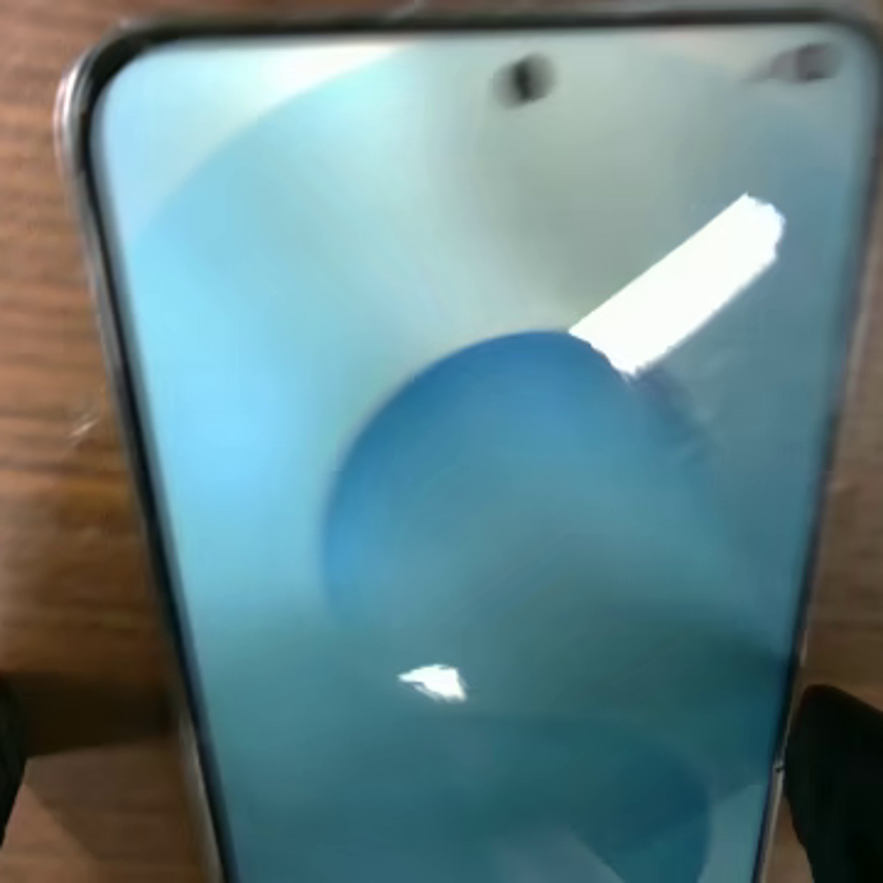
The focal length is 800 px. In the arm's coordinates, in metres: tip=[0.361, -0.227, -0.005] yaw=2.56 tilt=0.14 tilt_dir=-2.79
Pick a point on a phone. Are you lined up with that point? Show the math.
Phone: pixel (477, 236)
Spot straight below the gripper: (406, 707)
Error right in the picture ≈ 0.007 m
Error up in the picture ≈ 0.056 m
Picture right, in the arm's axes = (cos(yaw), sin(yaw)) = (cos(2.56), sin(2.56)) = (-0.836, 0.549)
Picture up, in the arm's axes = (-sin(yaw), cos(yaw)) = (-0.549, -0.836)
Move = error right × picture right + error up × picture up = 0.007 × (-0.836, 0.549) + 0.056 × (-0.549, -0.836) = (-0.037, -0.043) m
New position = tip + move = (0.361, -0.227) + (-0.037, -0.043) = (0.324, -0.270) m
Length of the move = √((-0.037)² + (-0.043)²) = 0.057 m
Lined up (within 0.02 m)? 0.057 ≥ 0.02, so no
